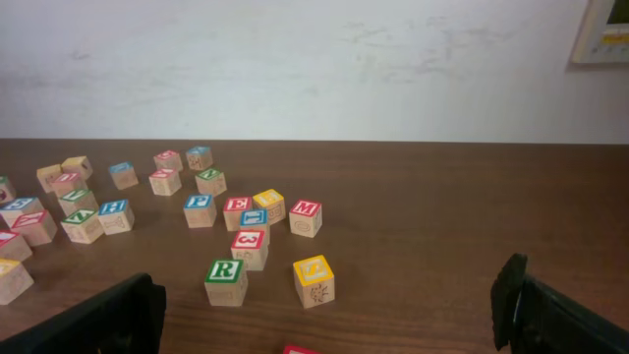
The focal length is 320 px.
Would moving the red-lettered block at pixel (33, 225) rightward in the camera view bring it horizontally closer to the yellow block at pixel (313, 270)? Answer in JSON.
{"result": "yes"}
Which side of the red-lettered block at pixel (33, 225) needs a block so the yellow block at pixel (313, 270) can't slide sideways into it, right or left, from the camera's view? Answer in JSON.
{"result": "right"}
